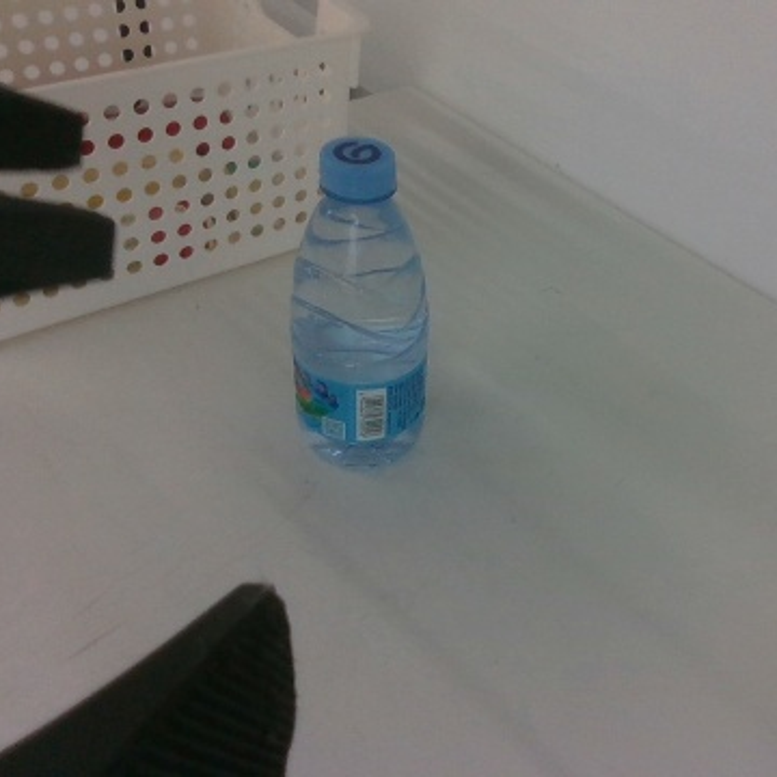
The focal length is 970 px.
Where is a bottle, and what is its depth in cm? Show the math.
Pixel: (363, 303)
Edge pixels: (292, 301), (426, 301)
Size in the image = 426 - 292 = 134 px
Real size ≈ 6.0 cm
Distance from the camera = focal length × real size / size in the image = 970 × 6.0 / 134 = 43.4 cm
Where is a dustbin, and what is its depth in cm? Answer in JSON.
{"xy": [128, 130], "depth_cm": 50.4}
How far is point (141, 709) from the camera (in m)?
0.086
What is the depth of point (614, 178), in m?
0.733
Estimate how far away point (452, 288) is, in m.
0.636
